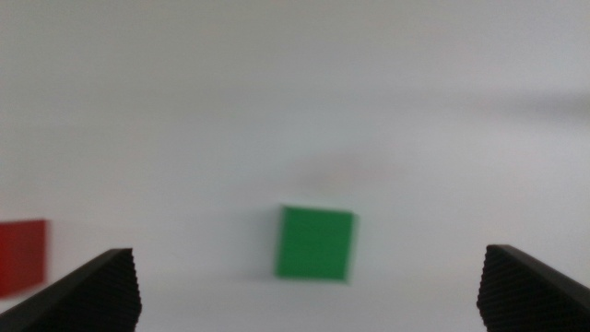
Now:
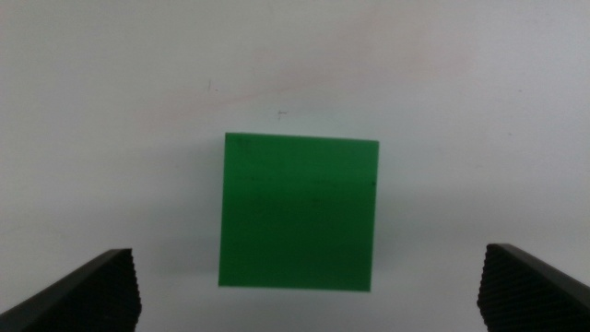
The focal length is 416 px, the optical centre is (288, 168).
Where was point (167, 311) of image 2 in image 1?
[240, 307]
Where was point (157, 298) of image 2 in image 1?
[235, 299]
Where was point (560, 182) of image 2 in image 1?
[457, 242]
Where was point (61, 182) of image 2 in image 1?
[189, 231]
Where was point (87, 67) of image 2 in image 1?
[207, 171]
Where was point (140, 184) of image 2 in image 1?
[231, 234]
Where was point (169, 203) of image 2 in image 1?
[245, 245]
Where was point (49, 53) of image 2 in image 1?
[189, 163]
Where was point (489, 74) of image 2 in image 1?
[417, 182]
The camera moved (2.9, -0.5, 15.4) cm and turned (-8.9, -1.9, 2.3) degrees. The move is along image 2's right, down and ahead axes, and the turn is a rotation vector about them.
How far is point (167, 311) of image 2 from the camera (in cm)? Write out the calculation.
Same point in image 1: (240, 307)
Lens distortion: small
With the camera's turn undone = (240, 307) rotated by (8.9, 1.9, -2.3) degrees = (260, 239)
Disparity in x = 260 − 167 = 93 px
Pixels from centre = 260 − 288 = -28 px
Depth = (focal length × move right − pixels from centre × move ahead) ÷ disparity = (416 × 2.9 − (-28) × 15.4) ÷ 93 = (1206.4 − (-431.2)) ÷ 93 = 1637.6 ÷ 93 = 17.6 cm
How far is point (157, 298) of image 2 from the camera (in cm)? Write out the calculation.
Same point in image 1: (235, 299)
Lens distortion: small
With the camera's turn undone = (235, 299) rotated by (8.9, 1.9, -2.3) degrees = (254, 232)
Disparity in x = 254 − 157 = 97 px
Pixels from centre = 254 − 288 = -34 px
Depth = (focal length × move right − pixels from centre × move ahead) ÷ disparity = (416 × 2.9 − (-34) × 15.4) ÷ 97 = (1206.4 − (-523.6)) ÷ 97 = 1730 ÷ 97 = 17.8 cm
